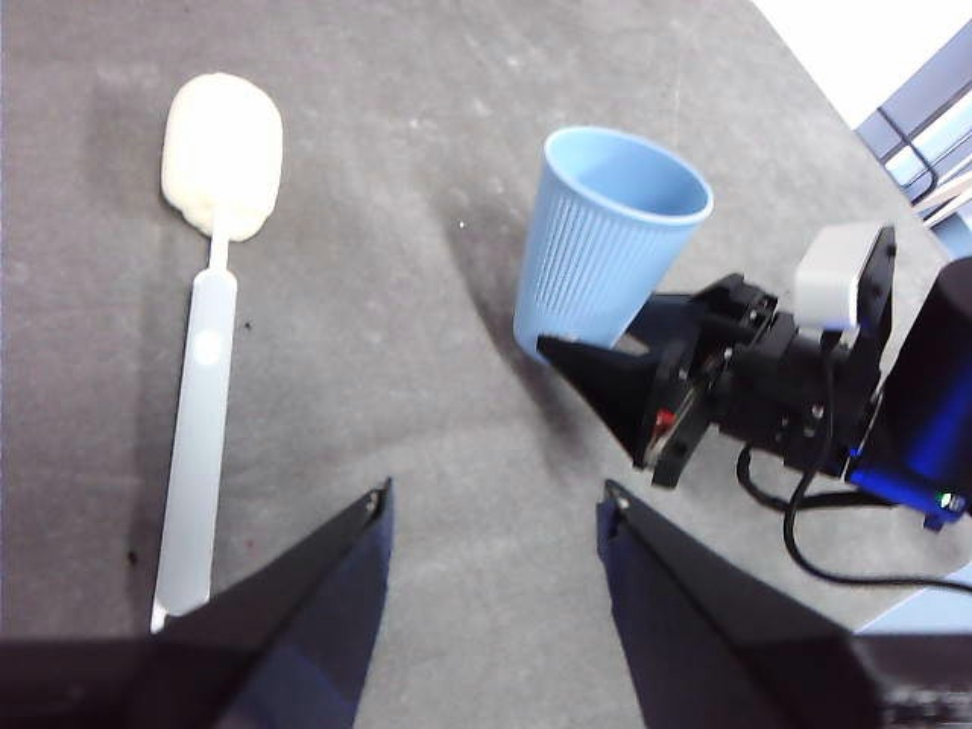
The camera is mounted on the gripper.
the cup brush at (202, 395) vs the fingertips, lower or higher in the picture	higher
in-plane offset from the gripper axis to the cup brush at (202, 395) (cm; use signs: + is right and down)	(-12.4, 4.2)
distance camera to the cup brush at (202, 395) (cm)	29.1
